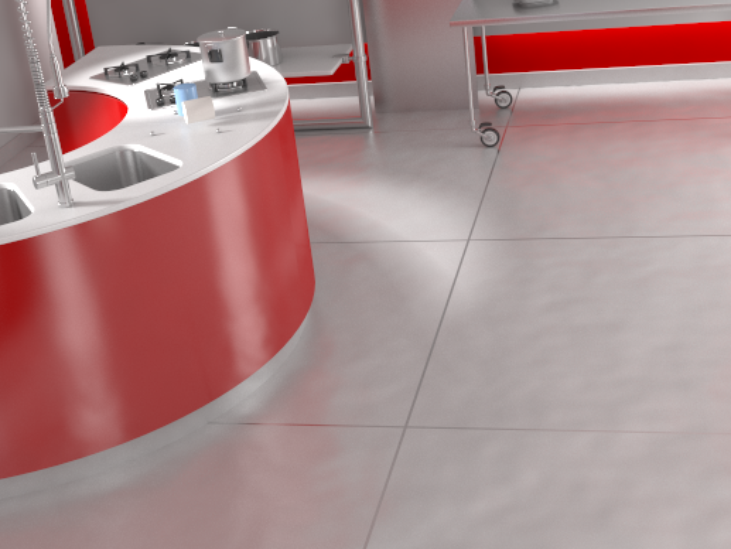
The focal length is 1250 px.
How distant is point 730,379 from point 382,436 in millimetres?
1158

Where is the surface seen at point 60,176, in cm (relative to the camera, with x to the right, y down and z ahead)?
(-92, -30, 376)

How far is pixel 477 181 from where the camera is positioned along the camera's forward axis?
6.05 metres

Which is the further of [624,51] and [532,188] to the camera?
[624,51]

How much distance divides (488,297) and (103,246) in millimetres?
1702

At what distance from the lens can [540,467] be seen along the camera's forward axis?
12.5 feet

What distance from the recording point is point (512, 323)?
4688 mm

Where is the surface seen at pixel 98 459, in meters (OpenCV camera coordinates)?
(-0.86, 0.60, 4.05)

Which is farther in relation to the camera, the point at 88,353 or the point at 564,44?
the point at 564,44

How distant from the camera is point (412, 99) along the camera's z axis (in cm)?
714

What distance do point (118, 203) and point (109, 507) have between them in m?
0.94

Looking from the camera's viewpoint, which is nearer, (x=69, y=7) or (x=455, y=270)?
(x=455, y=270)

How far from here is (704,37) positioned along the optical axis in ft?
23.0

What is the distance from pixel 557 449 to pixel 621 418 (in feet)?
0.87

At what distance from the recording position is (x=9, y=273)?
12.1 feet

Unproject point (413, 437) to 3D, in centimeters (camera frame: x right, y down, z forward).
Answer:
(15, 52, 405)

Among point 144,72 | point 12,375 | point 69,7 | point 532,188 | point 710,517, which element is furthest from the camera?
point 69,7

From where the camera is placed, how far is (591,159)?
6.15 meters

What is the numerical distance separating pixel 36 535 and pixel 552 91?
442 centimetres

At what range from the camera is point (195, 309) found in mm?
4074

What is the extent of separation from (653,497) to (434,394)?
0.91 meters

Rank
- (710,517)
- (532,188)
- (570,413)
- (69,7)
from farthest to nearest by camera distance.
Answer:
(69,7)
(532,188)
(570,413)
(710,517)

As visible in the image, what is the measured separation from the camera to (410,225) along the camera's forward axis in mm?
5648
